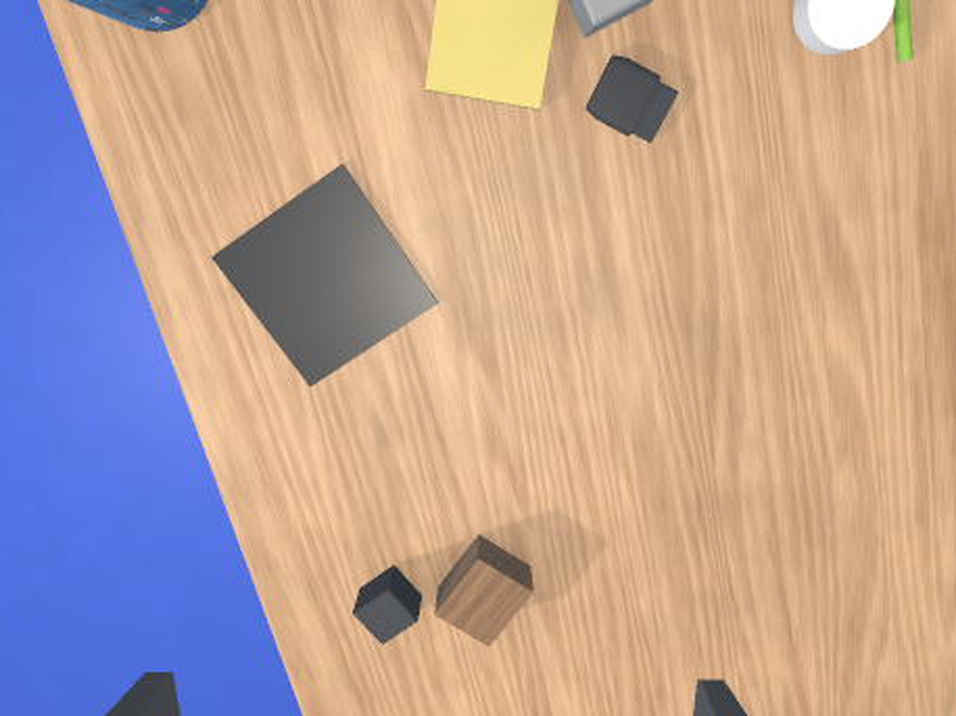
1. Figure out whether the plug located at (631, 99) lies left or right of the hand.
Going by the photo, right.
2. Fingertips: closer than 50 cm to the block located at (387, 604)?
yep
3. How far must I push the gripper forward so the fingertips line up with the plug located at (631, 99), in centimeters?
Approximately 21.8 cm.
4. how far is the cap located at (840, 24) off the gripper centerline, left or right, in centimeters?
About 14.5 cm to the right.
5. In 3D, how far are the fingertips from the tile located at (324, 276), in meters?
Around 0.231 m, I'd say.
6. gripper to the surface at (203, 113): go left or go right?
left
